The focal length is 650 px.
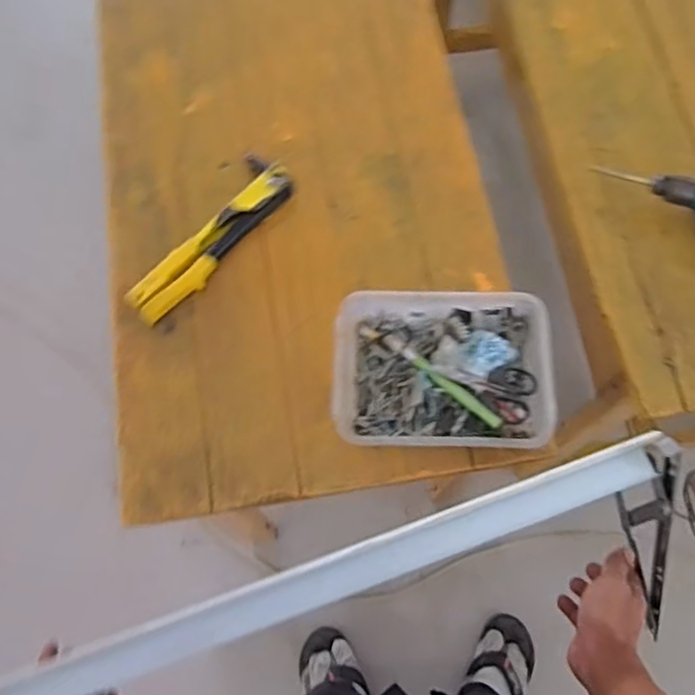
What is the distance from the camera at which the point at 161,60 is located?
0.880 meters

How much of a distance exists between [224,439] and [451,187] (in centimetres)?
41.7

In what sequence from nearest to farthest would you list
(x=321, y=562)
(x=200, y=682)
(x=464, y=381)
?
(x=321, y=562) < (x=464, y=381) < (x=200, y=682)

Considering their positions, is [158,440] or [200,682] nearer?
[158,440]

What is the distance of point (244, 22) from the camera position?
89.9 cm

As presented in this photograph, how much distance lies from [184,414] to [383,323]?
0.249 m

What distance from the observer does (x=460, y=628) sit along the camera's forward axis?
4.352 ft

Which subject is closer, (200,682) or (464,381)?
(464,381)

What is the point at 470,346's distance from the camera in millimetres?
711

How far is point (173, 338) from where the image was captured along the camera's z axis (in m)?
0.765

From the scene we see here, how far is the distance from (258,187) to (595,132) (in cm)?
43.8

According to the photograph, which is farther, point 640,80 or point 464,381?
point 640,80

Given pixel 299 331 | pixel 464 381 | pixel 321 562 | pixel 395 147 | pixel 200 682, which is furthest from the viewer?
pixel 200 682

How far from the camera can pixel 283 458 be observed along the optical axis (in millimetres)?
713

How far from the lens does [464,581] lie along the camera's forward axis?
133.7 cm

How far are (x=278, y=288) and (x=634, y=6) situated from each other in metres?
0.634

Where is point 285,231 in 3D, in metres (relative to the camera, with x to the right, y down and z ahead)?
(-0.077, -0.144, 0.803)

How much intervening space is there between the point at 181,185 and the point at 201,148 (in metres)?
0.058

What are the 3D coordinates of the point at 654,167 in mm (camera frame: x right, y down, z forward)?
(386, -226, 815)

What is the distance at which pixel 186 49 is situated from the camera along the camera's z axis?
887 millimetres

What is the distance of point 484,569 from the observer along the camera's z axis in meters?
1.346

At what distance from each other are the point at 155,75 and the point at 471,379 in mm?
591

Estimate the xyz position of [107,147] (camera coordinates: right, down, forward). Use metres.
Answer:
(-0.315, -0.264, 0.853)
